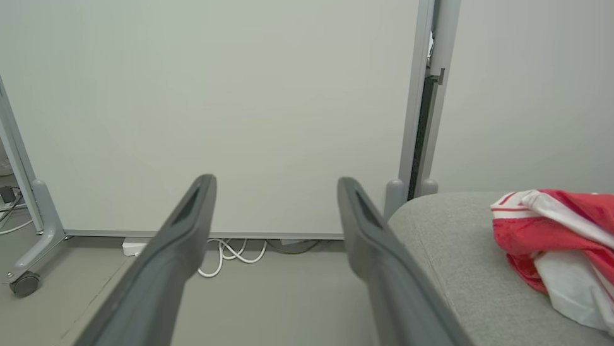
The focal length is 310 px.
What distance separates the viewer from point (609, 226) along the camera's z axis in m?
0.253

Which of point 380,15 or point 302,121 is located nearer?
point 380,15

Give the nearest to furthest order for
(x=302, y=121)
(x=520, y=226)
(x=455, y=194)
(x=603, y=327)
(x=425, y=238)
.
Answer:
(x=603, y=327), (x=520, y=226), (x=425, y=238), (x=455, y=194), (x=302, y=121)

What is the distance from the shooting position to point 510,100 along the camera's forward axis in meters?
0.685

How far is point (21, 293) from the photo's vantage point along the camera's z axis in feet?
2.307

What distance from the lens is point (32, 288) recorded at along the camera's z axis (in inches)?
28.46

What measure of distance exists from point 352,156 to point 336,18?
302 mm

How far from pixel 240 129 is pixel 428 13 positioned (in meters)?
0.460

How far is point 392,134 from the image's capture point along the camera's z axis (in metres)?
0.724

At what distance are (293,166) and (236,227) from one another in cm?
24.3

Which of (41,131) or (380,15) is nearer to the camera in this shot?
(380,15)

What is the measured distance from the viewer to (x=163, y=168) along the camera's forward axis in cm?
76.0

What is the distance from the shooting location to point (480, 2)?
605 mm

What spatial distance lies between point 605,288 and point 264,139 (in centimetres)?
60.9

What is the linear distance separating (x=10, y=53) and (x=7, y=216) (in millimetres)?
736

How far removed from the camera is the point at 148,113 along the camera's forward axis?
2.288 feet

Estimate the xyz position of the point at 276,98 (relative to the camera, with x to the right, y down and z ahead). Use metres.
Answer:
(-0.070, -0.166, 0.686)

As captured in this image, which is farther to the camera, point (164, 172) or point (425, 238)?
point (164, 172)

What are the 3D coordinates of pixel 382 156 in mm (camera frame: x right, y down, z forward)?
(176, -39, 747)

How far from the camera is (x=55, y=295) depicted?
2.362 ft

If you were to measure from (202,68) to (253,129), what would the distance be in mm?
175

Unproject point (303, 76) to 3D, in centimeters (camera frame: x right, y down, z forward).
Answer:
(-1.0, -20.9, 66.7)

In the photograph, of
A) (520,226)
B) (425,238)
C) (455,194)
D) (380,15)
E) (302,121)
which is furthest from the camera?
(302,121)
